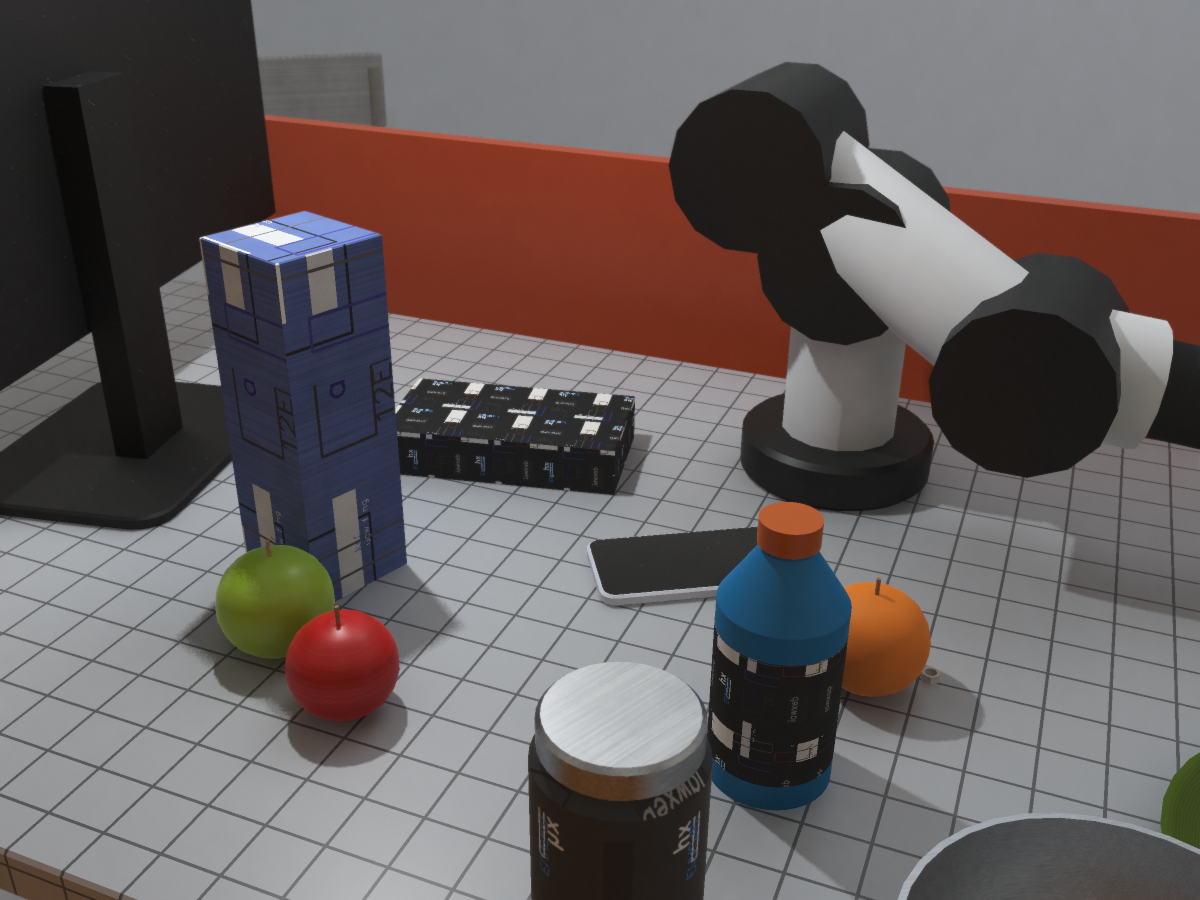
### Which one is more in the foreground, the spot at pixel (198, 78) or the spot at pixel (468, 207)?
the spot at pixel (198, 78)

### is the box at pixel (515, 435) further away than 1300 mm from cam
no

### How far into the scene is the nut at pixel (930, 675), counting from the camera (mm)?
about 687 mm

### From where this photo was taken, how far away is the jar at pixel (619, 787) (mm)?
about 407 mm

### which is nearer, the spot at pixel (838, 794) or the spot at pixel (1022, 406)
the spot at pixel (838, 794)

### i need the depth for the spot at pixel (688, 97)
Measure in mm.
about 3562 mm

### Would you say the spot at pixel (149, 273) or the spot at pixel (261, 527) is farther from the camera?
the spot at pixel (149, 273)

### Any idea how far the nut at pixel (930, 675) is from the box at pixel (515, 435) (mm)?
about 343 mm

